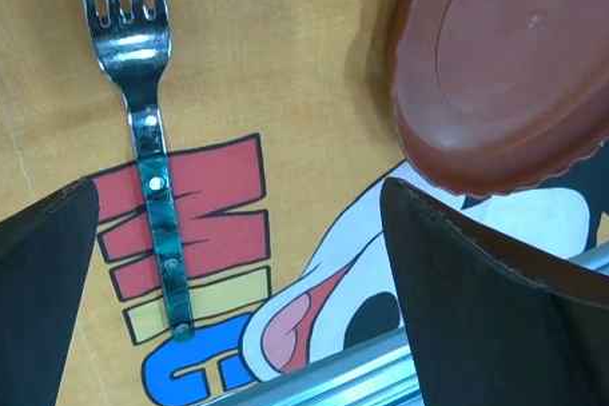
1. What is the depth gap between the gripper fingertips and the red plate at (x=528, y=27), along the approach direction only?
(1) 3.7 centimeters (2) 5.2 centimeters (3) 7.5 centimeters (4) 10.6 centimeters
(4)
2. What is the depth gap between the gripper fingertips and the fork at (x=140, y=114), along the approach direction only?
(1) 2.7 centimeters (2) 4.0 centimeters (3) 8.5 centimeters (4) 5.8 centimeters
(2)
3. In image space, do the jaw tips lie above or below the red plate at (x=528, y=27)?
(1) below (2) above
(1)
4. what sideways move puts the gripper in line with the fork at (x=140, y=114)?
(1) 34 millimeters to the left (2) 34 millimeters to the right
(1)
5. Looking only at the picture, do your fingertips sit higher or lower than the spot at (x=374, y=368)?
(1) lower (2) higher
(2)
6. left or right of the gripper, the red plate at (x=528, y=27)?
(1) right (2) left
(1)
